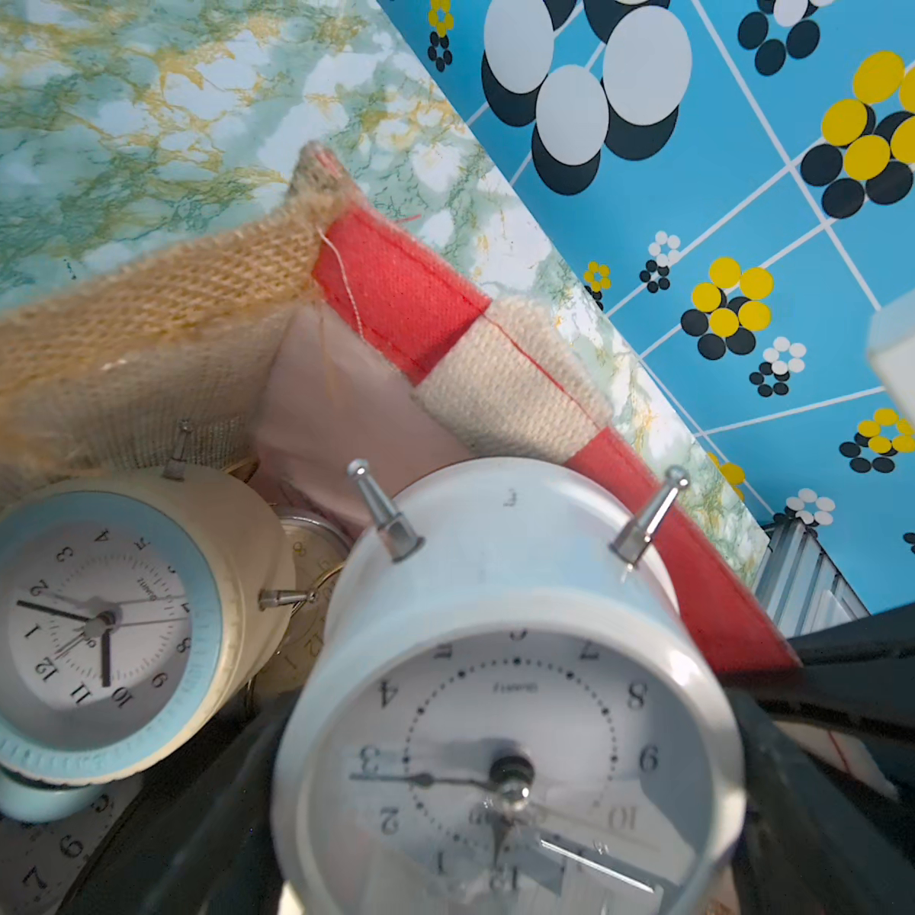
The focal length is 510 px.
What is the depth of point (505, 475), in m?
0.118
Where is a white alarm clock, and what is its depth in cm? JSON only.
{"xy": [511, 760], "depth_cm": 9.4}
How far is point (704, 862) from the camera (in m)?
0.087
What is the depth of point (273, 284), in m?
0.112
